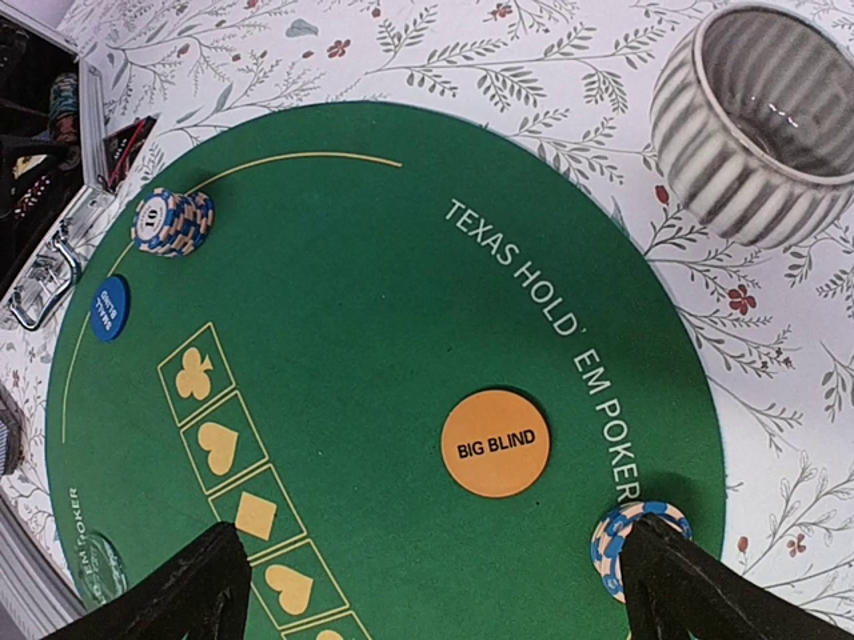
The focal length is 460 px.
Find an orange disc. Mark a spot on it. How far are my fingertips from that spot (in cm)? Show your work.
Where the fingertips would meet: pixel (435, 550), depth ≈ 9.3 cm
Orange disc: pixel (497, 440), depth ≈ 19.5 cm
Ahead = object depth − fingertip depth = 19.5 − 9.3 = 10.2 cm
Right of the fingertips ≈ 2.9 cm
Down from the fingertips ≈ 0.2 cm
Total distance = √(ahead² + right² + down²) = √(10.2² + 2.9² + 0.2²) = 10.6 cm
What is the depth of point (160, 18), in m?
0.34
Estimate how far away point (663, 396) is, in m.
0.18
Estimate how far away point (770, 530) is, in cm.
15.7
